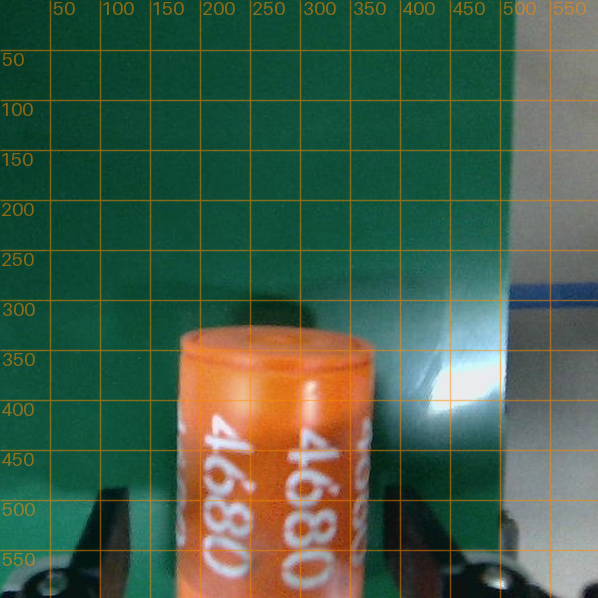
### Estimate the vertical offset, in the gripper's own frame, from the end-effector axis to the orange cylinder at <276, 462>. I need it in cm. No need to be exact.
It's 3 centimetres up.

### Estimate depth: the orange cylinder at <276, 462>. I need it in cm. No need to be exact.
13 centimetres or so.

